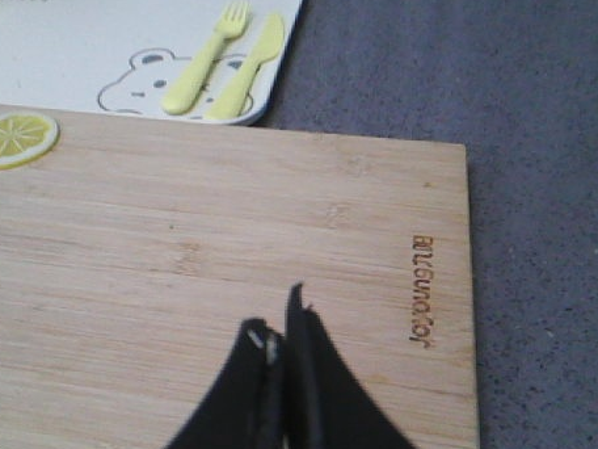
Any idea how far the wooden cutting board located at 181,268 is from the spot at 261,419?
25.1 cm

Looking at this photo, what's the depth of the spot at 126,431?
26.6 cm

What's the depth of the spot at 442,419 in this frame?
26.9 cm

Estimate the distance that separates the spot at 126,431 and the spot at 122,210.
13.3 cm

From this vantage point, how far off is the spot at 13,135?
40.1 cm

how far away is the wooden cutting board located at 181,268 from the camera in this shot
32.7 cm

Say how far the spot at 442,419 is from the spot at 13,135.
30.3 cm

